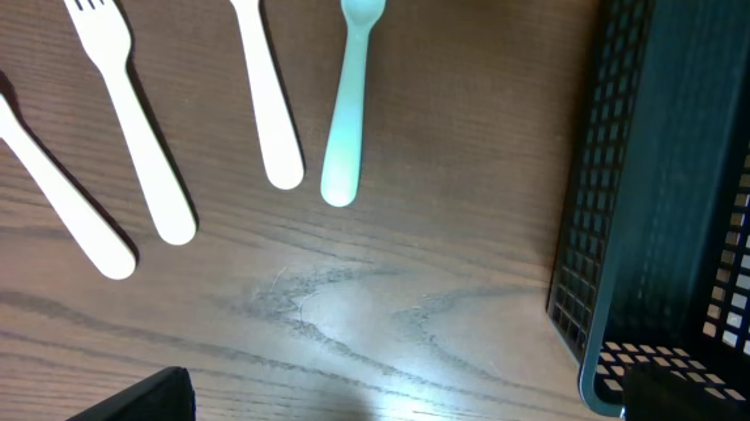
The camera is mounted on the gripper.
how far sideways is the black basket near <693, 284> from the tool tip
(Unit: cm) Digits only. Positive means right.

18.8

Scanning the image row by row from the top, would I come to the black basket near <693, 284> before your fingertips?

yes

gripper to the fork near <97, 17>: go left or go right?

left

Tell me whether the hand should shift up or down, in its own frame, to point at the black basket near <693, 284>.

down

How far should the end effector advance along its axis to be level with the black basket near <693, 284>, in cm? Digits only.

17.7

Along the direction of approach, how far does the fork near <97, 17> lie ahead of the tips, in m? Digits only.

0.193

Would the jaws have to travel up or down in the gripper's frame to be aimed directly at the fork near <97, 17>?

up

